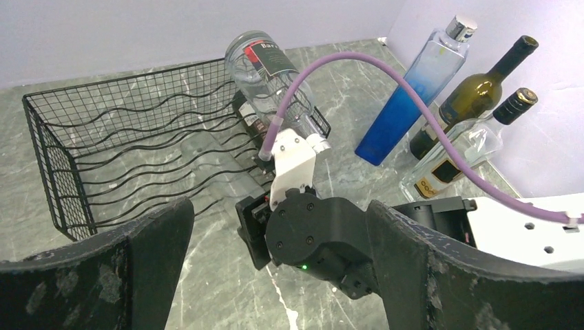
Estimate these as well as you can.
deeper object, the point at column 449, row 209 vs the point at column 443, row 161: the point at column 443, row 161
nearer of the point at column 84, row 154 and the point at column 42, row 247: the point at column 42, row 247
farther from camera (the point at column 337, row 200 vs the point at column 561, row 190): the point at column 561, row 190
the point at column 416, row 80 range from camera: 461 mm
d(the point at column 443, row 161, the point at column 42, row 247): 630 mm
